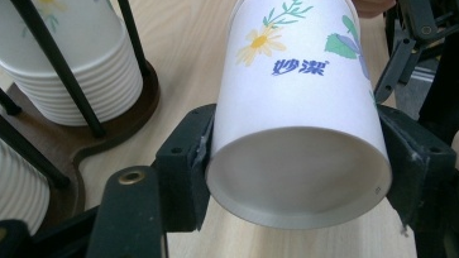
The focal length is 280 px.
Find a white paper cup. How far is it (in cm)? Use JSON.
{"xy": [299, 171], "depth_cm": 7.7}
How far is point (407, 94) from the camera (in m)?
1.163
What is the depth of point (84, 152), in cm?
18.6
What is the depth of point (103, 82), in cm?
17.6
